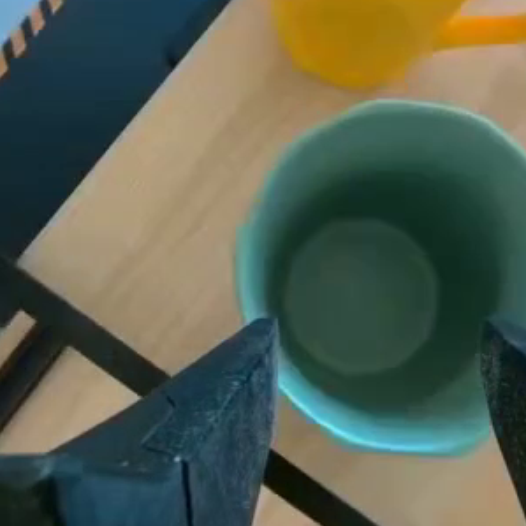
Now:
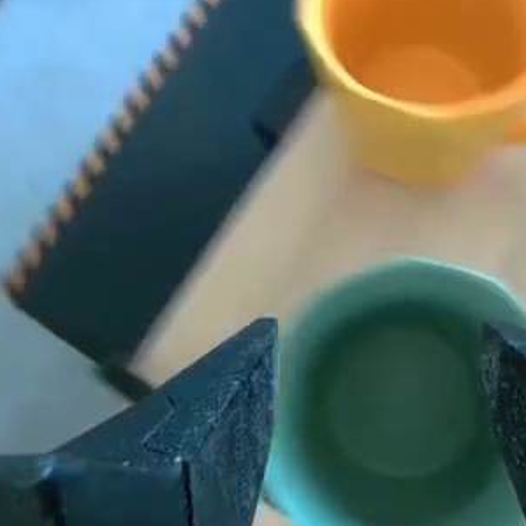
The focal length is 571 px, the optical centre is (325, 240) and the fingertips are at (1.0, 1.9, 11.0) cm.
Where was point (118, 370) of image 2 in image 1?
[6, 266]
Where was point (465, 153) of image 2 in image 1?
[408, 38]
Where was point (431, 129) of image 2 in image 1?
out of view
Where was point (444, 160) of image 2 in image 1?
[382, 48]
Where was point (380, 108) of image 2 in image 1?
out of view
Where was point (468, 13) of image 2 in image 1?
out of view
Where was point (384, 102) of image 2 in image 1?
out of view
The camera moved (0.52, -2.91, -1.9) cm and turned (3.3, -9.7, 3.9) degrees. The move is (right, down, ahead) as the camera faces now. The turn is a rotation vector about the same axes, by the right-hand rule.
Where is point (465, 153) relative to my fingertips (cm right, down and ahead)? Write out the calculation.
Match in image 1: (408, 38)
Lens distortion: small
Corrected for the turn = (408, 38) rotated by (-3.3, 9.7, -3.9) degrees = (494, 59)
Disparity in y = 59 - 153 = -94 px
Pixels from centre = 59 - 240 = -181 px
Depth = (focal length * move down - pixels from centre * move ahead) / disparity = (571 * (-2.91) - (-181) * (-1.9)) / (-94) = (-1661.61 - 343.9) / (-94) = -2005.51 / (-94) = 21.3 cm
Right of the camera = (x - centre x) * depth / focal length = (465 - 325) * 21.3 / 571 = 5.2 cm
Down from the camera = (y - centre y) * depth / focal length = (153 - 240) * 21.3 / 571 = -3.2 cm
From the fingertips = (right, down, depth) - fingertips = (5.2, -3.2, 21.3) - (1.0, 1.9, 11.0) = (4.2, -5.1, 10.3) cm
Between the fingers? no
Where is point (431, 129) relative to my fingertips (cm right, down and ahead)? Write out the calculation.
Match in image 1: out of view, so can't triangulate
Estimated depth: about 18.2 cm
Right of the camera = (x - centre x) * depth / focal length = (431 - 325) * 18.2 / 571 = 3.4 cm
Down from the camera = (y - centre y) * depth / focal length = (129 - 240) * 18.2 / 571 = -3.5 cm
From the fingertips = (right, down, depth) - fingertips = (3.4, -3.5, 18.2) - (1.0, 1.9, 11.0) = (2.4, -5.4, 7.2) cm
Between the fingers? no
